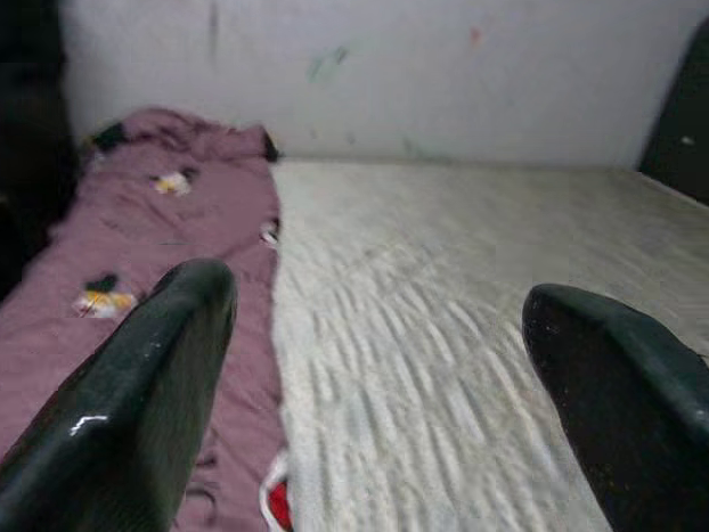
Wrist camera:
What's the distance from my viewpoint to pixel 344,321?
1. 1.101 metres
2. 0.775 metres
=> 2
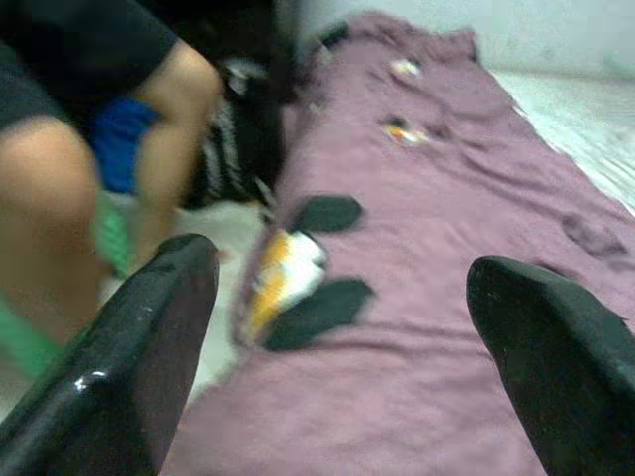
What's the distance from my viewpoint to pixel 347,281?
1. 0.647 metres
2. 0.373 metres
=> 2
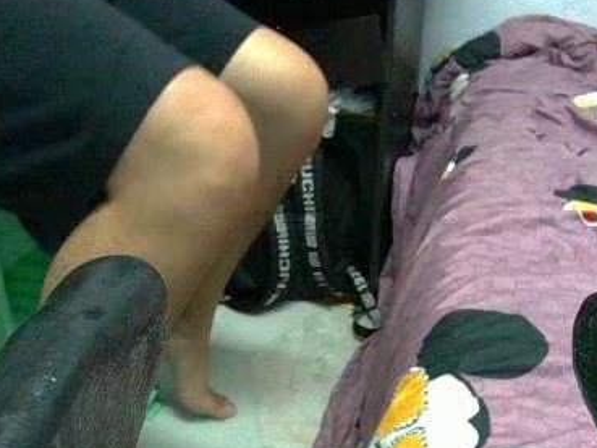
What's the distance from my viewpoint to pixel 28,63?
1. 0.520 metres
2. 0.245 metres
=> 1
